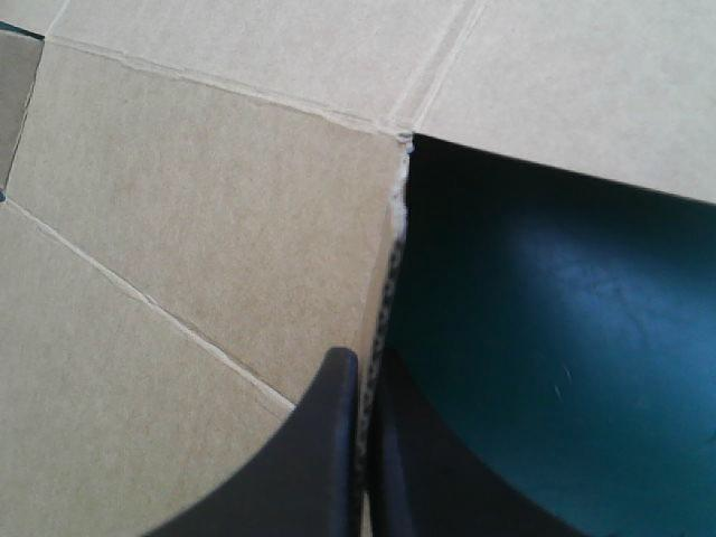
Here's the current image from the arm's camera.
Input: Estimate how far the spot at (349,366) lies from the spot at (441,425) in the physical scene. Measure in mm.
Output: Approx. 26 mm
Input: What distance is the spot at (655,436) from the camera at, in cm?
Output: Approx. 17.6 cm
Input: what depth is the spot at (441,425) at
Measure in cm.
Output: Approx. 8.6 cm
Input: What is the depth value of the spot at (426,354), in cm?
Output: Approx. 21.5 cm
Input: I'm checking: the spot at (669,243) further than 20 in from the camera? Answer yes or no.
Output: No
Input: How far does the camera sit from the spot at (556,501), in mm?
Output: Approx. 186 mm
